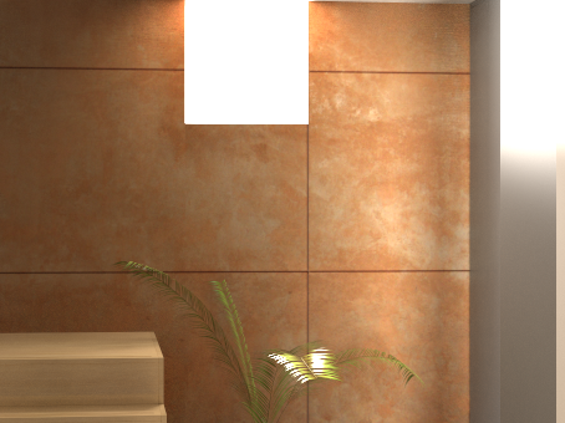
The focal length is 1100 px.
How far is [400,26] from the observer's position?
545 cm

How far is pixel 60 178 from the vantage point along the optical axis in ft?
17.0

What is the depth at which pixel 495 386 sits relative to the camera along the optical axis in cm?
511

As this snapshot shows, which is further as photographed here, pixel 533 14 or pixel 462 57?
pixel 462 57

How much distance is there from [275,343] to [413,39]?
5.37 ft

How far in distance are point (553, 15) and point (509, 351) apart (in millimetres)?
1362

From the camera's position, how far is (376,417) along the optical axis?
542cm

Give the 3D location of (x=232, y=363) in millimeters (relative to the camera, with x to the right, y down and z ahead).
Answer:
(-229, 690, 4982)

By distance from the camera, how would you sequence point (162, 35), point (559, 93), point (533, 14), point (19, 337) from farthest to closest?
1. point (162, 35)
2. point (19, 337)
3. point (533, 14)
4. point (559, 93)

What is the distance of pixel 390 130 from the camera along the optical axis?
5440 millimetres

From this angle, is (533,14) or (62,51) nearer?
(533,14)

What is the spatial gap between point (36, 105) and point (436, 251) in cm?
206

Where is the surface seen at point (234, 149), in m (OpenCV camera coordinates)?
(-0.23, -0.30, 5.32)

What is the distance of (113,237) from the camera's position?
5.23m

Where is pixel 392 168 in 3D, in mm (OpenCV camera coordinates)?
(536, -210, 5439)

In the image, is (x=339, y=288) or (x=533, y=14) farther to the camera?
(x=339, y=288)

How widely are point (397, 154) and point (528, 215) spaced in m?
1.10

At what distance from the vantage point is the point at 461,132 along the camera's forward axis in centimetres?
550

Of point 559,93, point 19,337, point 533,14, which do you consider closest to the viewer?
point 559,93

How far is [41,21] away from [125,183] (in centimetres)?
86

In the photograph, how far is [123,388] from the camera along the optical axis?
424 centimetres

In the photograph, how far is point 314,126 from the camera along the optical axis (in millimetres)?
5380

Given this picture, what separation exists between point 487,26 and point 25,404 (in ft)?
8.97
